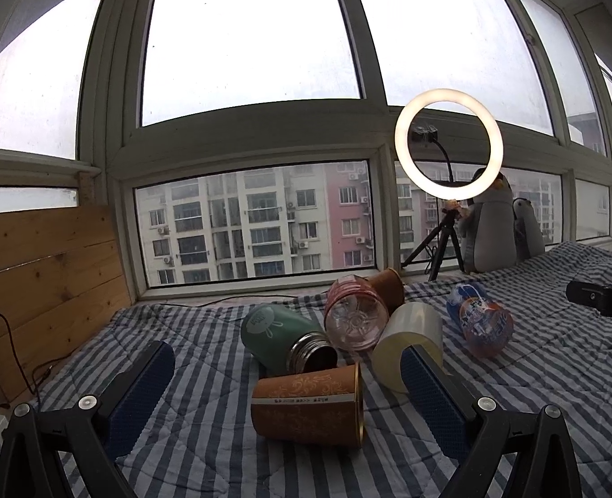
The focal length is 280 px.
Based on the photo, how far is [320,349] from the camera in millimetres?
258

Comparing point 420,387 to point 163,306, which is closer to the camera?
point 420,387

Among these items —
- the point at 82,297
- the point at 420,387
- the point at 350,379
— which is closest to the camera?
the point at 420,387

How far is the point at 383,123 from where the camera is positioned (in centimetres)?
60.4

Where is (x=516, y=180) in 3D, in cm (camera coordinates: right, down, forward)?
(72.5, -24.1, 71.9)

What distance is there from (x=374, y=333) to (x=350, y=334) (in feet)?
0.104

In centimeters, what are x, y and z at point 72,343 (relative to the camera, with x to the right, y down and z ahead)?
(-42.7, 16.9, 34.7)

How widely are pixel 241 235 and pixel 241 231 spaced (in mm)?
10

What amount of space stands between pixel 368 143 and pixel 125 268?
2.237 ft

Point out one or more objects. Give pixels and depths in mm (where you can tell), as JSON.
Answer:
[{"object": "green steel flask", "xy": [282, 337], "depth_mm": 274}, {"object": "blue-orange printed cup", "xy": [484, 319], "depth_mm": 267}, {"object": "pink clear cup", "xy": [354, 319]}, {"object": "brown patterned paper cup", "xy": [309, 409], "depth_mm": 171}, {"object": "striped quilt", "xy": [206, 457], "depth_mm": 166}, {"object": "white cup", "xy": [407, 341]}]

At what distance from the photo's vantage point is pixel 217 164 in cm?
60.8

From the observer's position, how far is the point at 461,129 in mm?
602

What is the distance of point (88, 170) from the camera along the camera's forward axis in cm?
48.4

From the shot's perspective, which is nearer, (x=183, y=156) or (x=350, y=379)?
(x=350, y=379)

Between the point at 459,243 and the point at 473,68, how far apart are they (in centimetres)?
60.9

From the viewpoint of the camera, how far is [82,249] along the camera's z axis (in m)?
0.437

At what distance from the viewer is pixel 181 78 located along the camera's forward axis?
56.8 cm

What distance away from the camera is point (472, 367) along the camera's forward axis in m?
0.259
